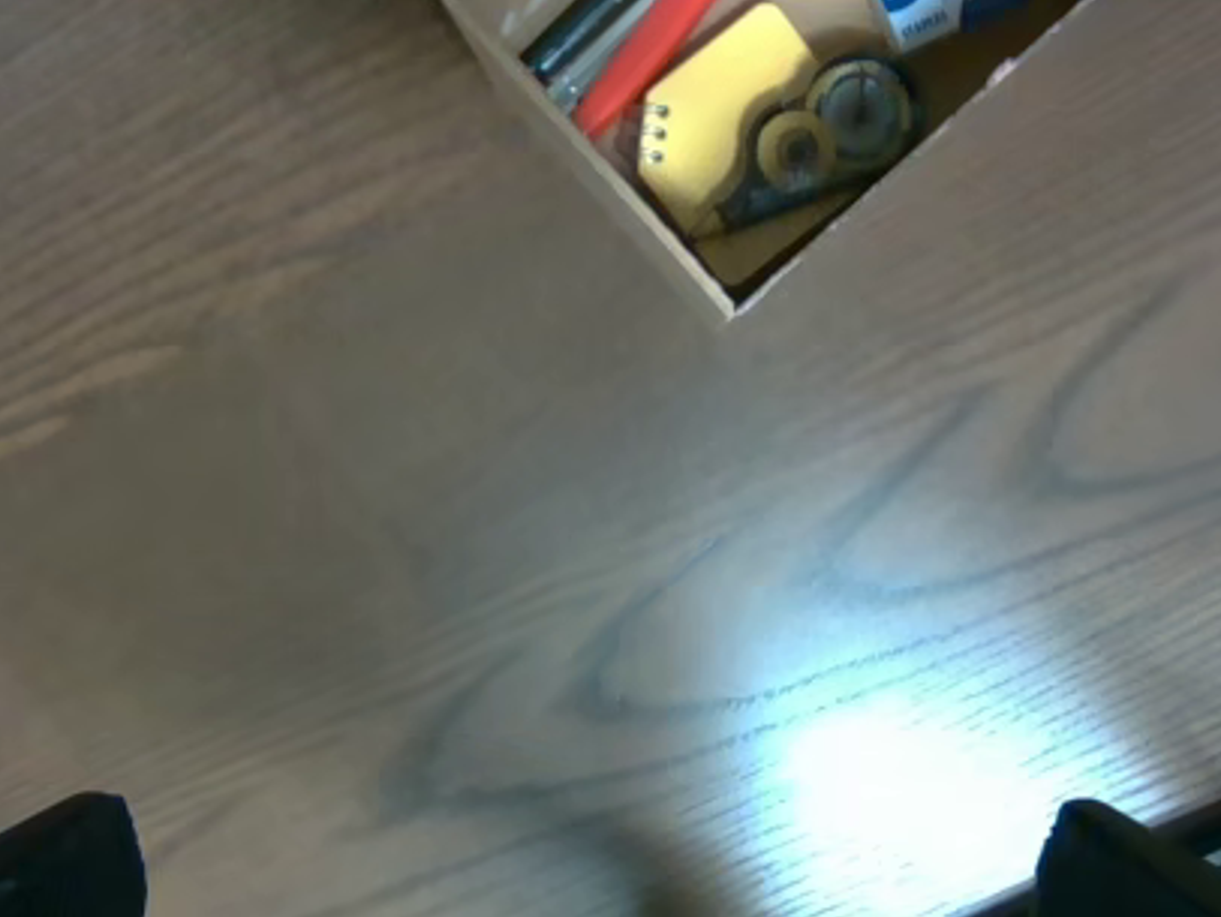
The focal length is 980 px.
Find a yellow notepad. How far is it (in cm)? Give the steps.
Position in the image: (747, 70)
Edges: (668, 74), (746, 131)
Size in pixels = sqrt((746 - 668)^2 + (131 - 74)^2) = 97 px
True size: about 3.7 cm
Distance = focal length * true size / size in pixels = 980 * 3.7 / 97 = 37.4 cm
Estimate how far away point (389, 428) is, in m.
0.41
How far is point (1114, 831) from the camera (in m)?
0.08
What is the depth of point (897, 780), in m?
0.41
